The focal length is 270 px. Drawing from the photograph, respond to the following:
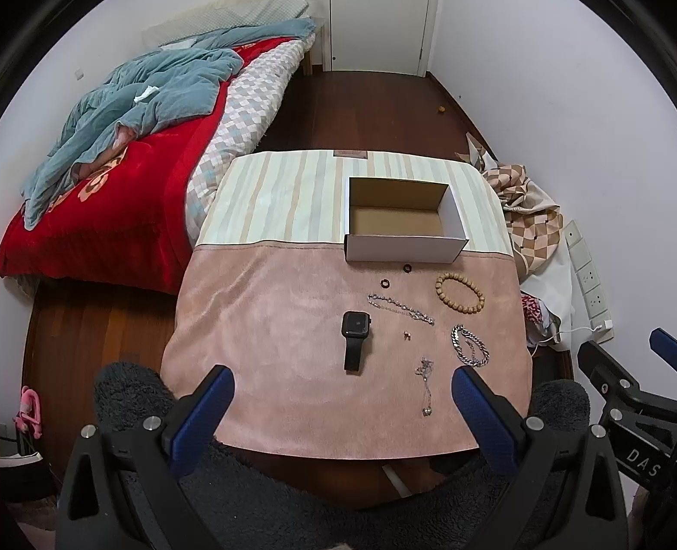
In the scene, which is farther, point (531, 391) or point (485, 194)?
point (485, 194)

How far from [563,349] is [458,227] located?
2.284 ft

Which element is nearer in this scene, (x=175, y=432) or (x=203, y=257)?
(x=175, y=432)

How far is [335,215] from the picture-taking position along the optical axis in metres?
0.449

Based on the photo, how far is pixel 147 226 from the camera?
18.23 inches

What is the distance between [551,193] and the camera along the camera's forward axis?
75.9 cm

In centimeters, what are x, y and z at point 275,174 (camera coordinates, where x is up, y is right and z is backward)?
(20.6, -12.8, -50.4)

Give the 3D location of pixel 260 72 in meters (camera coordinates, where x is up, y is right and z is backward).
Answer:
(0.799, -0.305, -0.778)

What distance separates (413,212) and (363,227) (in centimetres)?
9.9

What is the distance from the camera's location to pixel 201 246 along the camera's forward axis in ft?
1.386

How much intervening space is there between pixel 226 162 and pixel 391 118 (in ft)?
4.109

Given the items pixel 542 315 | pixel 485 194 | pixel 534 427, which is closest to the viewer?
pixel 534 427

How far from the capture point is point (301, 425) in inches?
11.60

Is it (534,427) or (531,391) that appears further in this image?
(531,391)

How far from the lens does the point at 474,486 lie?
0.220 meters

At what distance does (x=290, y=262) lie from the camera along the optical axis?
40.5 centimetres

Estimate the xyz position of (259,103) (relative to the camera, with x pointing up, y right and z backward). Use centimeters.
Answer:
(53.5, -24.5, -67.1)

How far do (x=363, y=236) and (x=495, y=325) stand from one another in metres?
0.247

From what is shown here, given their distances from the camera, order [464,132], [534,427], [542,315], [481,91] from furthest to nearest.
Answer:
[464,132], [481,91], [542,315], [534,427]

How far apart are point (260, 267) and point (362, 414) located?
0.262 metres

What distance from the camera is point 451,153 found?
1250mm

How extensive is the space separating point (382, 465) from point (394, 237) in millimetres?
653

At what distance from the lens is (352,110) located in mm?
1442
